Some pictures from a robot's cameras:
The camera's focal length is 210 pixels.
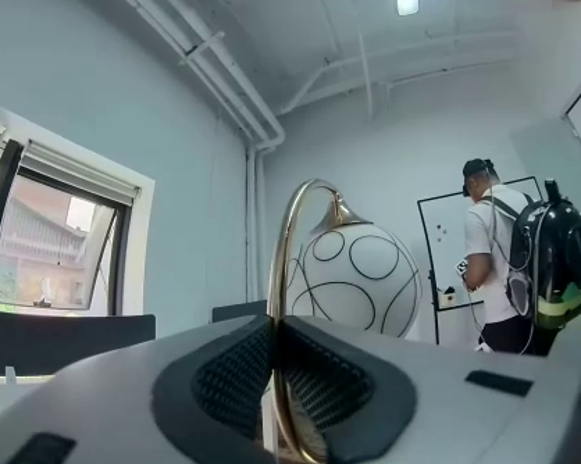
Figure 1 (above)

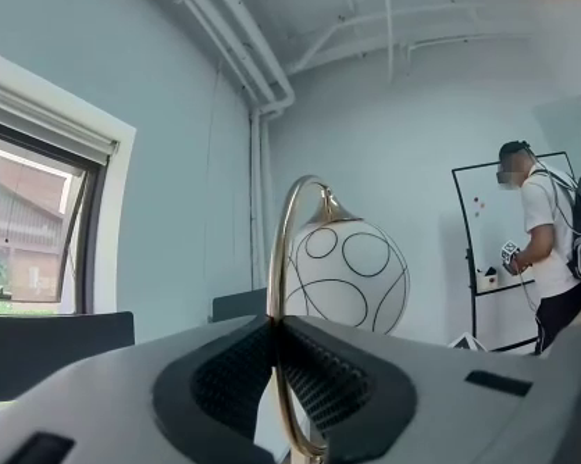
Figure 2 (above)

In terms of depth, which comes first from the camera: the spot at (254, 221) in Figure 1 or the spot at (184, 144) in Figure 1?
the spot at (184, 144) in Figure 1

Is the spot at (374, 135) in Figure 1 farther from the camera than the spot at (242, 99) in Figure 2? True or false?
true

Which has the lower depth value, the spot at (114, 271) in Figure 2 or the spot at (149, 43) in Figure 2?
the spot at (114, 271) in Figure 2

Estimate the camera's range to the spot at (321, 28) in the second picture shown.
~162 centimetres

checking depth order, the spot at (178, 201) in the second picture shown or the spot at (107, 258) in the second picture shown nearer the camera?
the spot at (107, 258) in the second picture shown

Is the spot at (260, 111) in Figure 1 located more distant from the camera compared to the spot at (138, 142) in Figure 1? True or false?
true

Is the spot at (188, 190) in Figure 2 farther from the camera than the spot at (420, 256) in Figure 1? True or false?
false

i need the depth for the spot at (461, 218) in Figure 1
~144 centimetres

